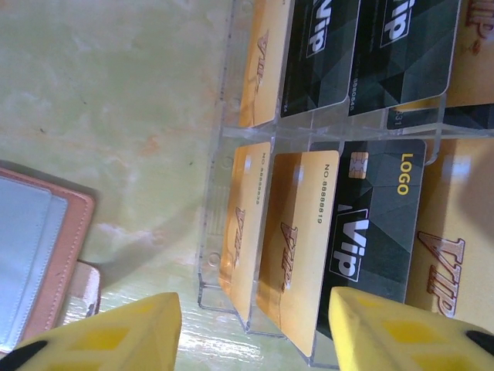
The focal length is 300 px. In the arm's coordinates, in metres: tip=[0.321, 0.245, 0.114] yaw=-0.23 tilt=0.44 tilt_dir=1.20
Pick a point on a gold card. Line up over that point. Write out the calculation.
Gold card: at (272, 13)
Going straight down, the gripper lands at: (246, 260)
Gap right in the picture ≈ 0.016 m
Gap up in the picture ≈ 0.127 m
Picture right, in the arm's axes = (cos(yaw), sin(yaw)) = (cos(-0.23), sin(-0.23)) = (0.974, -0.228)
Picture up, in the arm's axes = (-sin(yaw), cos(yaw)) = (0.228, 0.974)
Move = gap right × picture right + gap up × picture up = 0.016 × (0.974, -0.228) + 0.127 × (0.228, 0.974) = (0.045, 0.120) m
New position = tip + move = (0.321, 0.245) + (0.045, 0.120) = (0.366, 0.365) m
Length of the move = √(0.045² + 0.120²) = 0.128 m
Lined up before moving (within 0.02 m)? 0.128 ≥ 0.02, so no
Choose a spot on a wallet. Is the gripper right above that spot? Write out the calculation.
Wallet: at (45, 216)
Going straight down, the gripper lands at: (246, 260)
Gap right in the picture ≈ -0.121 m
Gap up in the picture ≈ 0.020 m
Picture right, in the arm's axes = (cos(yaw), sin(yaw)) = (cos(-0.23), sin(-0.23)) = (0.974, -0.228)
Picture up, in the arm's axes = (-sin(yaw), cos(yaw)) = (0.228, 0.974)
Move = gap right × picture right + gap up × picture up = -0.121 × (0.974, -0.228) + 0.020 × (0.228, 0.974) = (-0.113, 0.047) m
New position = tip + move = (0.321, 0.245) + (-0.113, 0.047) = (0.208, 0.292) m
Length of the move = √((-0.113)² + 0.047²) = 0.122 m
Lined up (within 0.02 m)? 0.122 ≥ 0.02, so no
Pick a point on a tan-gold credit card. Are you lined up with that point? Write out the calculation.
Tan-gold credit card: at (304, 177)
Going straight down, the gripper lands at: (246, 260)
Gap right in the picture ≈ 0.028 m
Gap up in the picture ≈ 0.039 m
Picture right, in the arm's axes = (cos(yaw), sin(yaw)) = (cos(-0.23), sin(-0.23)) = (0.974, -0.228)
Picture up, in the arm's axes = (-sin(yaw), cos(yaw)) = (0.228, 0.974)
Move = gap right × picture right + gap up × picture up = 0.028 × (0.974, -0.228) + 0.039 × (0.228, 0.974) = (0.036, 0.032) m
New position = tip + move = (0.321, 0.245) + (0.036, 0.032) = (0.357, 0.277) m
Length of the move = √(0.036² + 0.032²) = 0.048 m
Lined up (within 0.02 m)? 0.048 ≥ 0.02, so no
